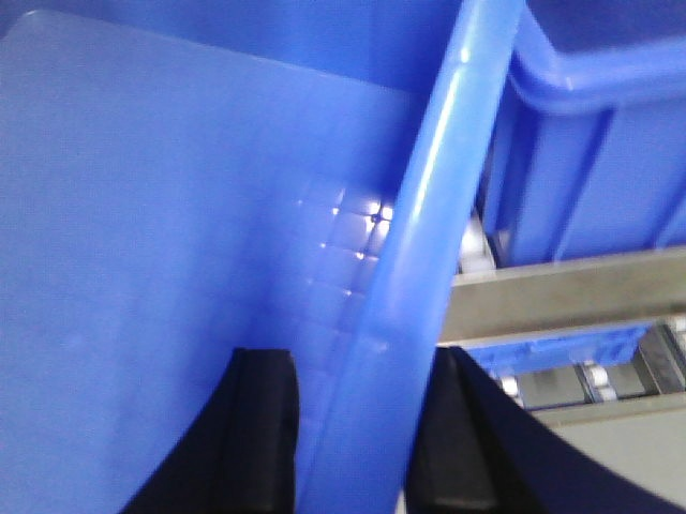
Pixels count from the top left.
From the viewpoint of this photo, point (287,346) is 10 inches away.
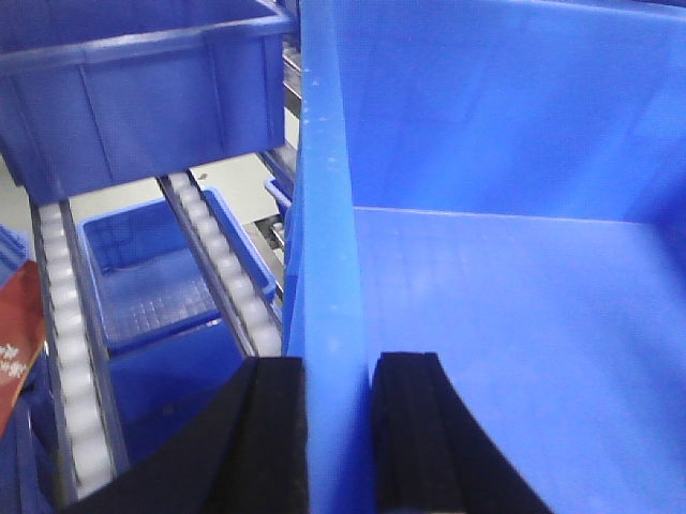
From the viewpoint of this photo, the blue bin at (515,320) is 14 inches away.
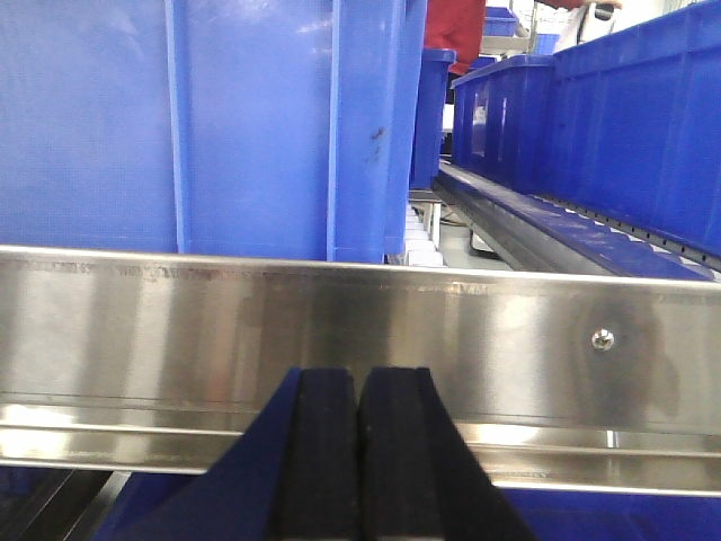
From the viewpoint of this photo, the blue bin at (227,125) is 9 inches away.
